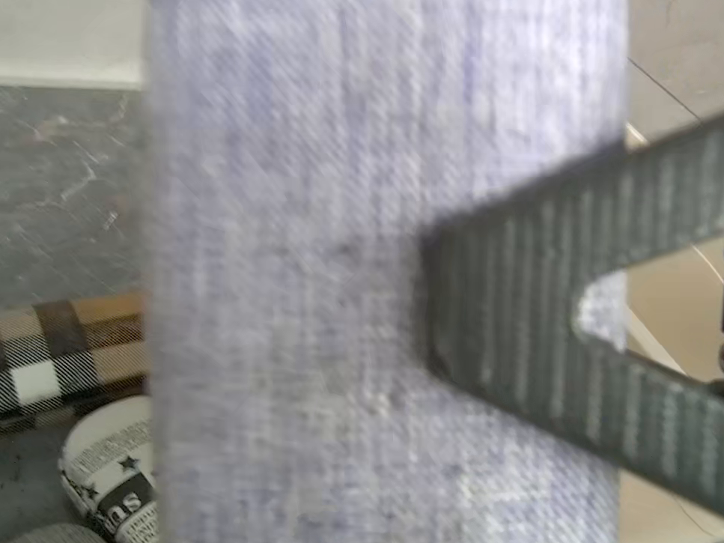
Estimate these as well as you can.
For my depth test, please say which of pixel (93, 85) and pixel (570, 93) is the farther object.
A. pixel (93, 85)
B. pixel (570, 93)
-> A.
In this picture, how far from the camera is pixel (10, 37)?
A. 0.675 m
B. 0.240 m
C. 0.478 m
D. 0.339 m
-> C.
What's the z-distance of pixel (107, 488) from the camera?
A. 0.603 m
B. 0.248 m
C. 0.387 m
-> B.
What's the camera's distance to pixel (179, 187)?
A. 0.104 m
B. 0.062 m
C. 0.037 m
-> B.
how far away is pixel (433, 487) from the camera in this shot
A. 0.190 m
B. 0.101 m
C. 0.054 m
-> C.
